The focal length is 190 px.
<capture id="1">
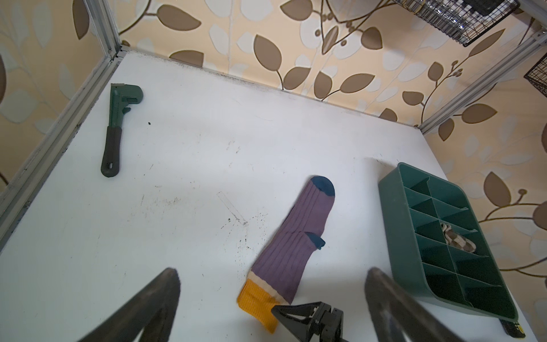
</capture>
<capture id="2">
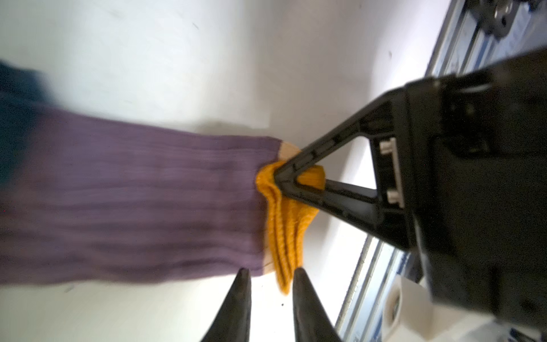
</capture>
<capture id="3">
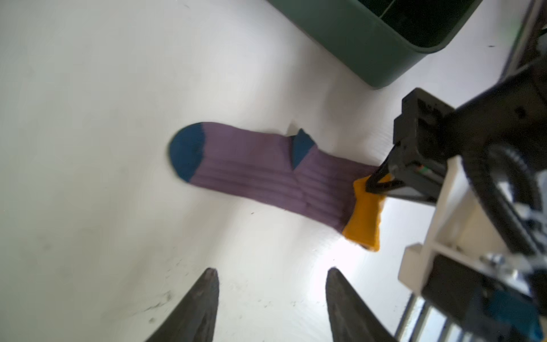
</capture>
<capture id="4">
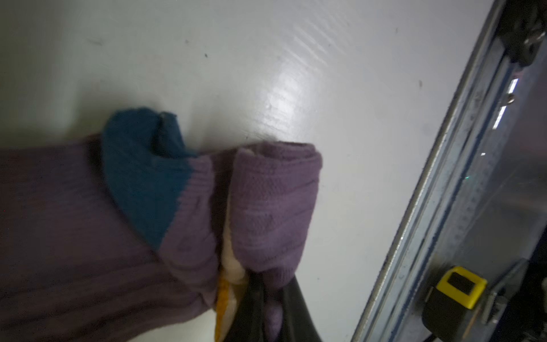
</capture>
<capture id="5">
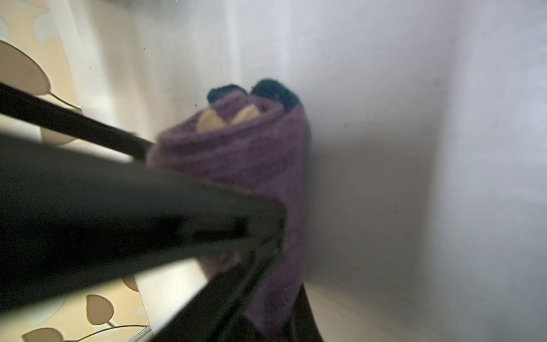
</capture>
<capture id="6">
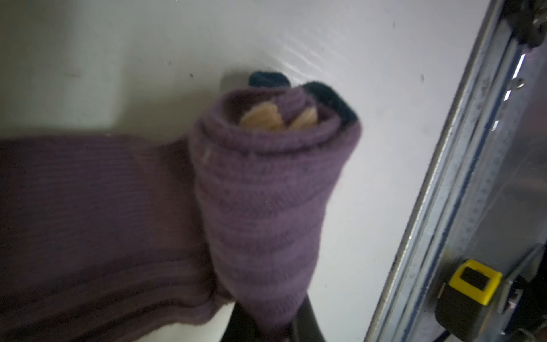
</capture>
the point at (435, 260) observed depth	8.0 inches
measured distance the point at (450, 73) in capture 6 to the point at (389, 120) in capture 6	2.9 inches
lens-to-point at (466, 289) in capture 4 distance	7.6 inches
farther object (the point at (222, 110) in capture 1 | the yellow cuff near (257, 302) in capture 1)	the point at (222, 110) in capture 1
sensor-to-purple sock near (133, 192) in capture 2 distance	4.0 inches
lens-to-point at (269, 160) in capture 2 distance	5.0 inches
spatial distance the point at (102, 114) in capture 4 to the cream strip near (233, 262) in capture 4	2.8 inches
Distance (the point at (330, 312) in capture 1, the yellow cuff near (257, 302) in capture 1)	4.7 inches
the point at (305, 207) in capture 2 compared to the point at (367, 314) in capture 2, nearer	the point at (305, 207) in capture 2
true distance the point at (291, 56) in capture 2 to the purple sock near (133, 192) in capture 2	4.7 inches
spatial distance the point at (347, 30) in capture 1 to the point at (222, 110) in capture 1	16.5 inches
